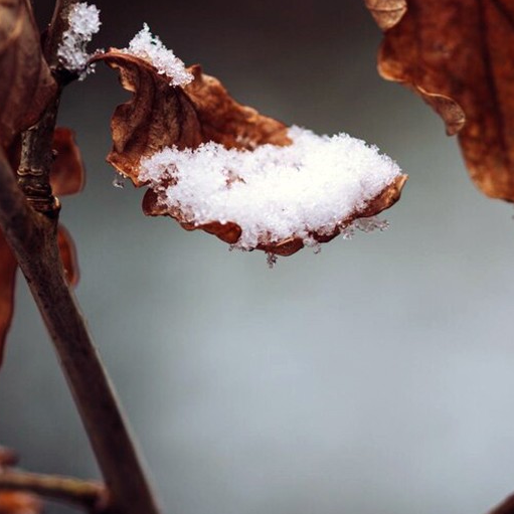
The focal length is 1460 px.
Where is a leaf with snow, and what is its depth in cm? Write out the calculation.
Location: (240, 163)
Endpoints: (114, 115), (373, 214)
Apparent size = sqrt((373 - 114)^2 + (214 - 115)^2) = 277 px
Actual size: about 4.4 cm
Depth = focal length * actual size / apparent size = 1460 * 4.4 / 277 = 23.2 cm
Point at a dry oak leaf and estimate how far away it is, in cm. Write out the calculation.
Location: (218, 128)
Endpoints: (95, 58), (351, 224)
Apparent size = sqrt((351 - 95)^2 + (224 - 58)^2) = 305 px
Actual size: about 4.9 cm
Depth = focal length * actual size / apparent size = 1460 * 4.9 / 305 = 23.5 cm
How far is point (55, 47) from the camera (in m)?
0.23
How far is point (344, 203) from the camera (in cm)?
22.7
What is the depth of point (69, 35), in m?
0.23
